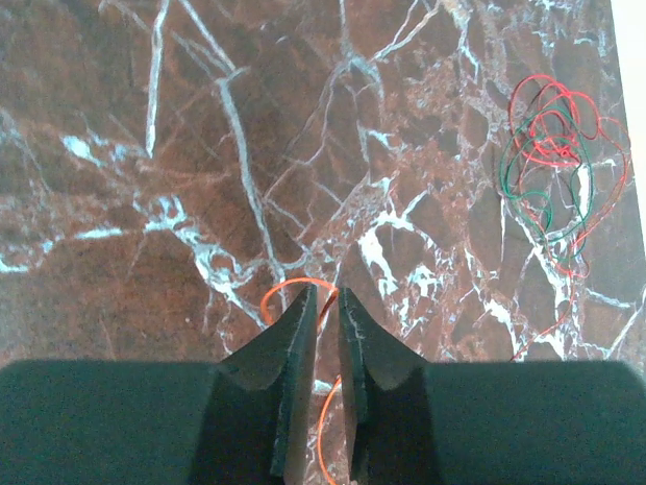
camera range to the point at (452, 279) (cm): 33.2
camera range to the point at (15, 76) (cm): 18.4
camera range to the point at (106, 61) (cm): 20.2
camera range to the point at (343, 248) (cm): 27.7
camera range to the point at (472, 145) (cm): 33.9
